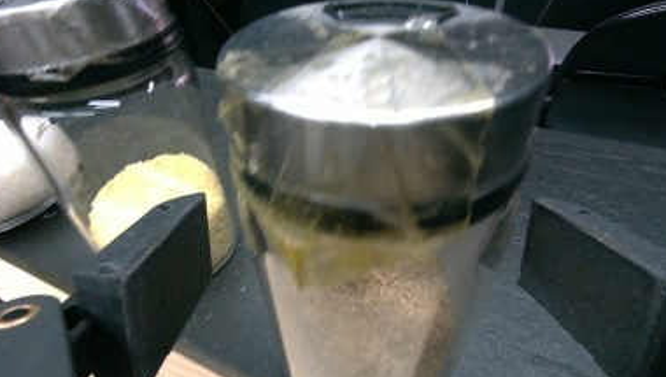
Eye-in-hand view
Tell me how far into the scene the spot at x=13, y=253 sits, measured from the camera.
It's roughly 17.4 cm from the lens.

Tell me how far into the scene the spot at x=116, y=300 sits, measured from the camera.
It's roughly 6.1 cm from the lens.

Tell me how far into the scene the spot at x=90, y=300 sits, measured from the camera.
It's roughly 6.1 cm from the lens.

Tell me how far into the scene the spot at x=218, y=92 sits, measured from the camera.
It's roughly 29.0 cm from the lens.

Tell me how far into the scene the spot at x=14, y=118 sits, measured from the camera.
It's roughly 10.4 cm from the lens.

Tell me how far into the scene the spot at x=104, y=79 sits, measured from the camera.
It's roughly 9.8 cm from the lens.

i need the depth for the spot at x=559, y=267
About 8.1 cm.

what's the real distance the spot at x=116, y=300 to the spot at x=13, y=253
Estimated: 16.0 cm.

